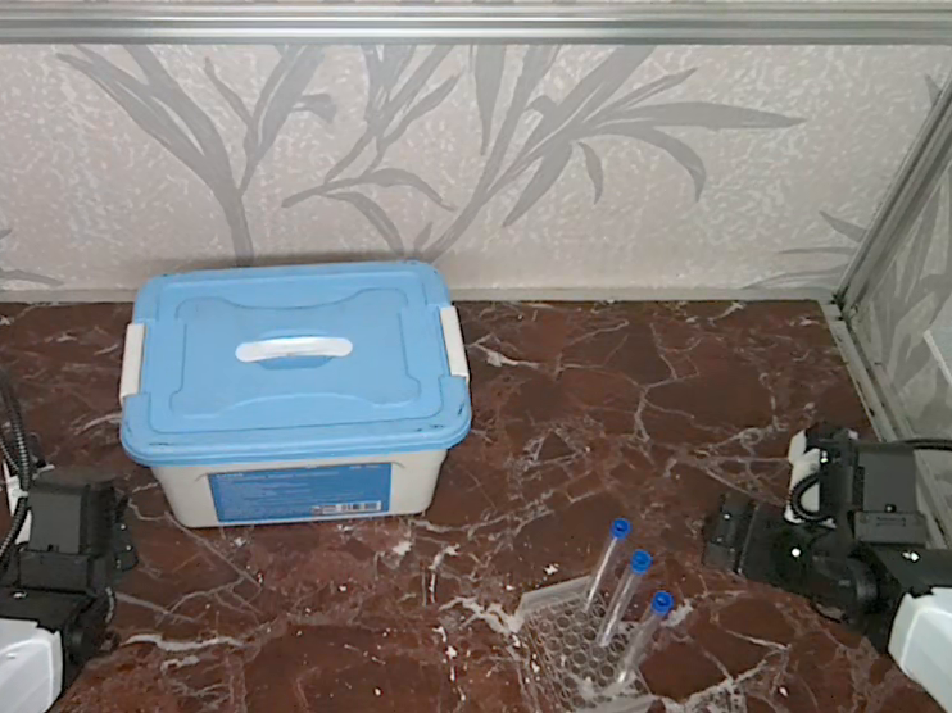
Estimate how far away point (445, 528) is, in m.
1.02
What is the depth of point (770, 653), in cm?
93.2
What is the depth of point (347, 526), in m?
1.02
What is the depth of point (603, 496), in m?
1.05
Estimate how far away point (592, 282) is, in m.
1.27
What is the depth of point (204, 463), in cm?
88.3
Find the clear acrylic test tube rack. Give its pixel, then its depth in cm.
(602, 686), 90.1 cm
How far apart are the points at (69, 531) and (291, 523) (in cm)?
35.0
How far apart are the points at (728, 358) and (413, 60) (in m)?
0.54
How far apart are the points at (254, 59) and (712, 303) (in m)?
0.67
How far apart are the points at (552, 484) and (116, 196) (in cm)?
62.6
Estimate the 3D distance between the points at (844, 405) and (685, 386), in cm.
18.9
